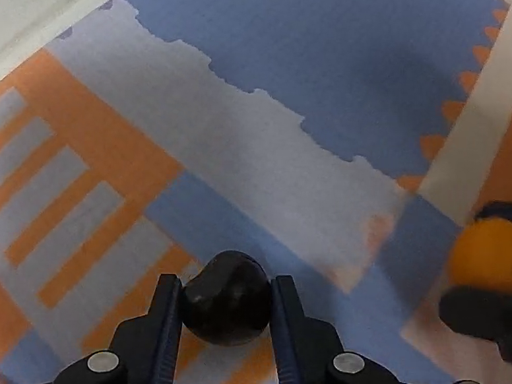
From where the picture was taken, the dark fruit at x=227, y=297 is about 106 mm away.
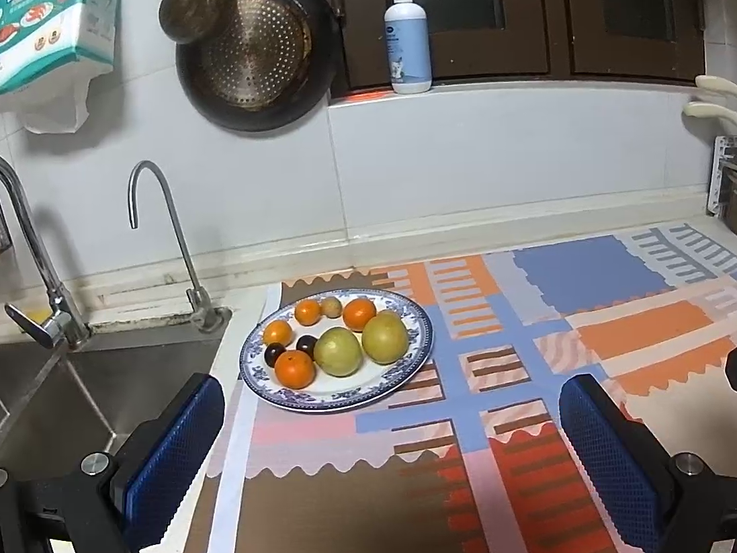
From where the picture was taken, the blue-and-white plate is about 383 mm away.
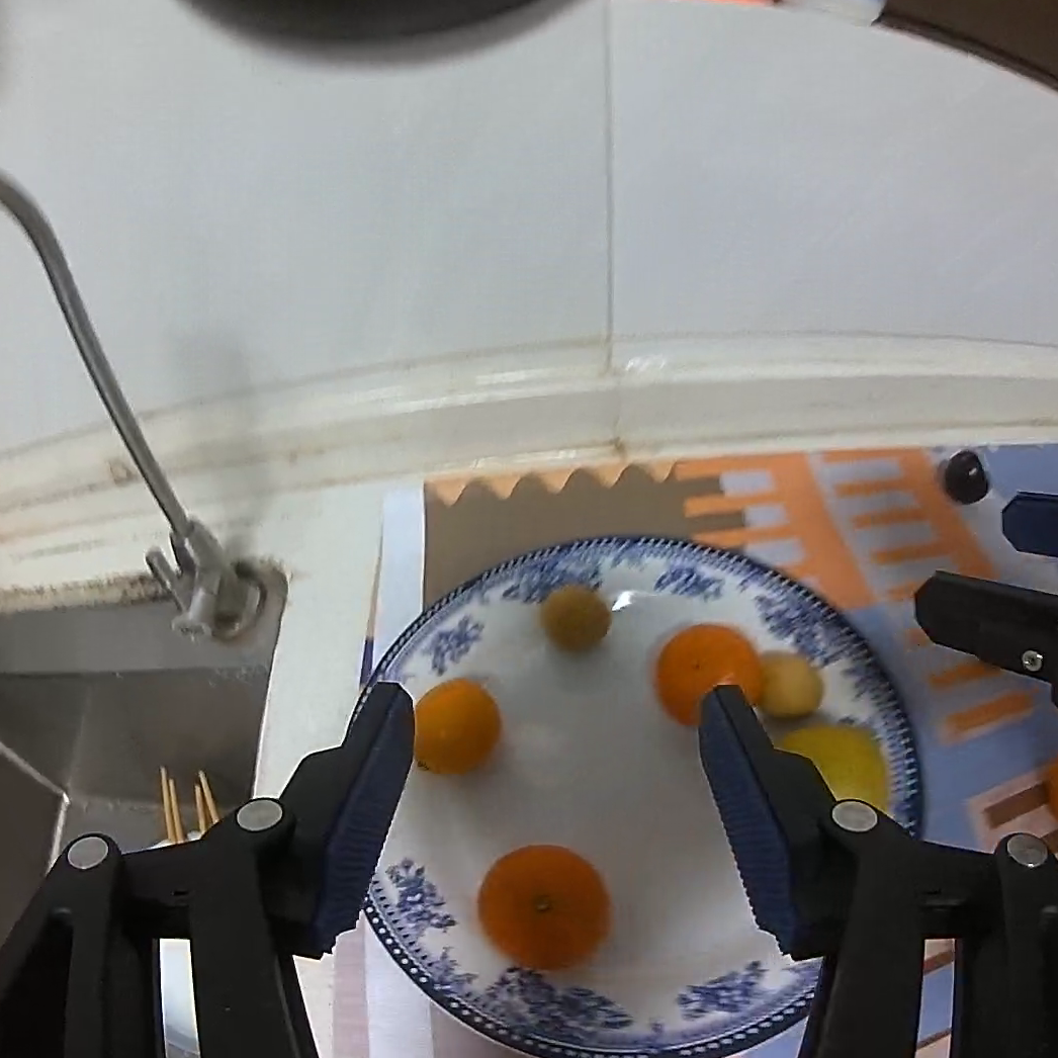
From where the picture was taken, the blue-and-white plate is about 218 mm away.
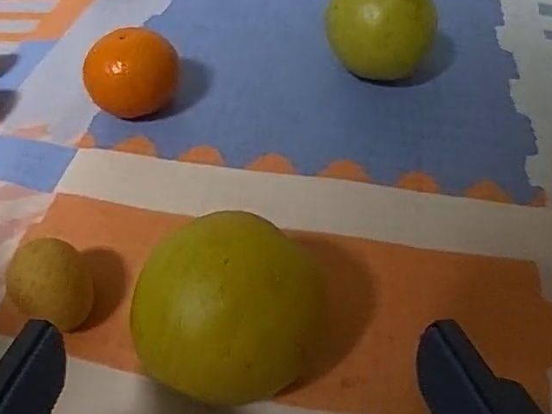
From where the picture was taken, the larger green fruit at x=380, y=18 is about 203 mm away.
